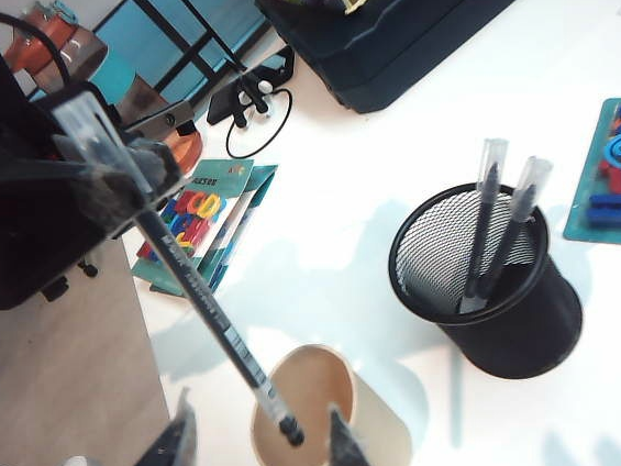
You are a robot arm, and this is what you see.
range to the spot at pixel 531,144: 41.5cm
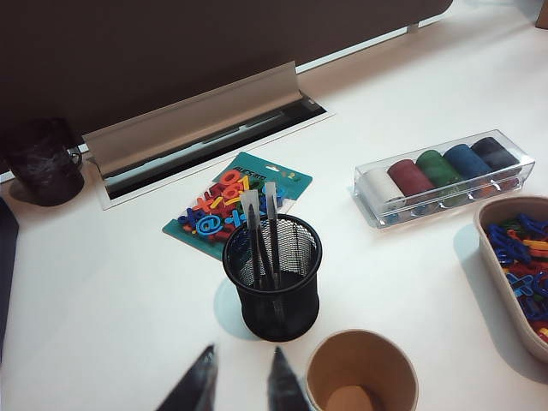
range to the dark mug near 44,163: 52.2cm
